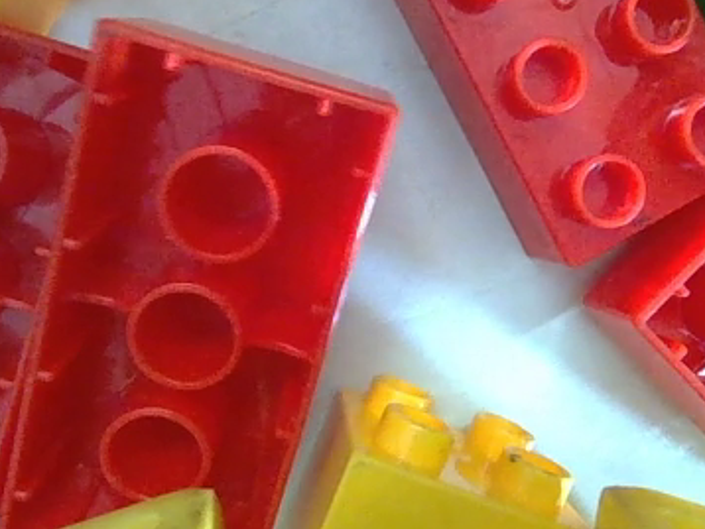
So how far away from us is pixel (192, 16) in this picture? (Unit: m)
0.112 metres

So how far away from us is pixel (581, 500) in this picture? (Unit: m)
0.122 metres

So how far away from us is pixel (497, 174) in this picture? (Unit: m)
0.109 metres

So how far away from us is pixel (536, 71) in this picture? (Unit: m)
0.095 metres

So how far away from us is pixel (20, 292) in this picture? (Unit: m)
0.098 metres

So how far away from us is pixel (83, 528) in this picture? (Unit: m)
0.082 metres

